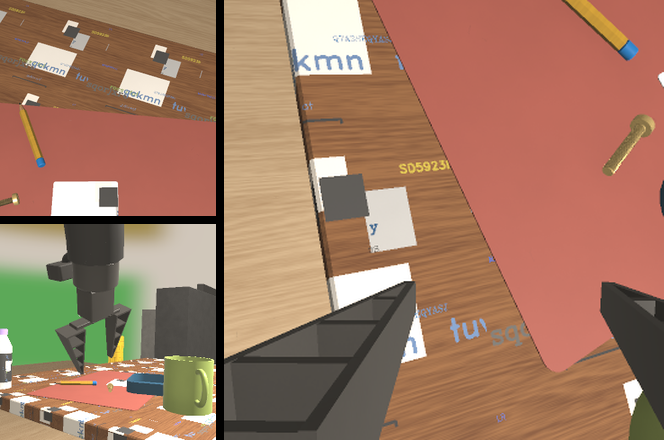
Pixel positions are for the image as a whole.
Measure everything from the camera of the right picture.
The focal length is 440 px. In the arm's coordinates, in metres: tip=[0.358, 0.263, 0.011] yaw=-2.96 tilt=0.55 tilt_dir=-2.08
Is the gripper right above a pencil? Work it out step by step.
Pencil: pixel (603, 27)
Where the gripper would land: (439, 304)
Offset right in the picture ~ 0.110 m
Offset up in the picture ~ 0.190 m
Picture right, in the arm's axes = (cos(yaw), sin(yaw)) = (cos(-2.96), sin(-2.96)) = (-0.984, -0.181)
Picture up, in the arm's axes = (-sin(yaw), cos(yaw)) = (0.181, -0.984)
Move = offset right * picture right + offset up * picture up = 0.110 * (-0.984, -0.181) + 0.190 * (0.181, -0.984) = (-0.074, -0.207) m
New position = tip + move = (0.358, 0.263) + (-0.074, -0.207) = (0.284, 0.056) m
Length of the move = sqrt((-0.074)**2 + (-0.207)**2) = 0.220 m
Lined up (within 0.02 m)? 0.220 >= 0.02, so no
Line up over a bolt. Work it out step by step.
Bolt: pixel (636, 131)
Where the gripper would land: (439, 304)
Offset right in the picture ~ 0.129 m
Offset up in the picture ~ 0.116 m
Picture right, in the arm's axes = (cos(yaw), sin(yaw)) = (cos(-2.96), sin(-2.96)) = (-0.984, -0.181)
Picture up, in the arm's axes = (-sin(yaw), cos(yaw)) = (0.181, -0.984)
Move = offset right * picture right + offset up * picture up = 0.129 * (-0.984, -0.181) + 0.116 * (0.181, -0.984) = (-0.106, -0.137) m
New position = tip + move = (0.358, 0.263) + (-0.106, -0.137) = (0.252, 0.126) m
Length of the move = sqrt((-0.106)**2 + (-0.137)**2) = 0.173 m
Lined up before the move (within 0.02 m)? 0.173 >= 0.02, so no
